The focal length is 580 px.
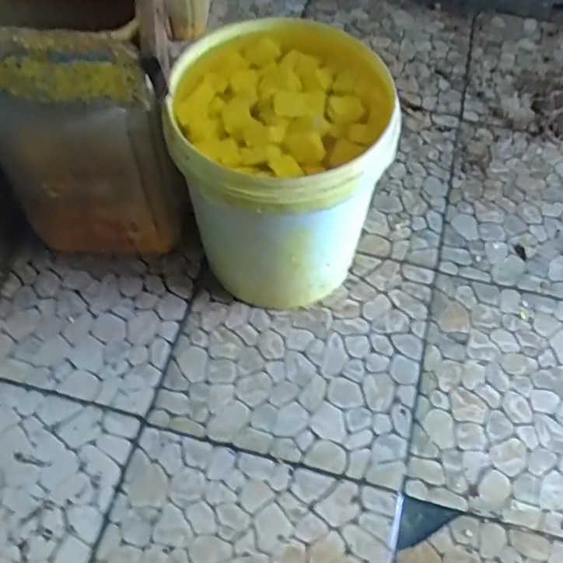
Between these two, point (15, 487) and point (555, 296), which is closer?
point (15, 487)

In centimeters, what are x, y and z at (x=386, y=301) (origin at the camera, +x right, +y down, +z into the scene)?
(18.2, 3.4, 99.9)

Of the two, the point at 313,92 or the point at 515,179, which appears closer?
the point at 313,92

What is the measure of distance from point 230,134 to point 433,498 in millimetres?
586

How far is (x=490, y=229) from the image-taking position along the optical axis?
1.081 meters

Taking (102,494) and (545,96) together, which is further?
(545,96)

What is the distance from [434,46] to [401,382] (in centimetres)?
80.0

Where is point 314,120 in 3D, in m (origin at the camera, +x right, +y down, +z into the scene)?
(0.043, -0.208, 0.749)

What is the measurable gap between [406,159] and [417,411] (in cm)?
50.4

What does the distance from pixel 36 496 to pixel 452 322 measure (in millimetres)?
699

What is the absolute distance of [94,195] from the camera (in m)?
0.843

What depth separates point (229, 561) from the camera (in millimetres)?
788

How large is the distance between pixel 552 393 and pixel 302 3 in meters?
0.999

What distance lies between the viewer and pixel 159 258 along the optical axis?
101.8cm

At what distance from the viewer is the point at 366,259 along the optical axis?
1.045 m

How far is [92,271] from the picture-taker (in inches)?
39.61

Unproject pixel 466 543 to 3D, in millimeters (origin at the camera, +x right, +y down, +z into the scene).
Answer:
(256, 363, 804)

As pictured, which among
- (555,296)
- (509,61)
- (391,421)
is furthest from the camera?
(509,61)

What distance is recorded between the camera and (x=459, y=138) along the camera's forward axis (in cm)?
120.5

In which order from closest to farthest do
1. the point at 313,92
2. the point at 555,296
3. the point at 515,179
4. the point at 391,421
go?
the point at 313,92, the point at 391,421, the point at 555,296, the point at 515,179

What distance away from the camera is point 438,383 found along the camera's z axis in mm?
924

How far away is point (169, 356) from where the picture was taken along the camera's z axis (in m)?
0.942

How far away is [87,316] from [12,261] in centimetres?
16.1
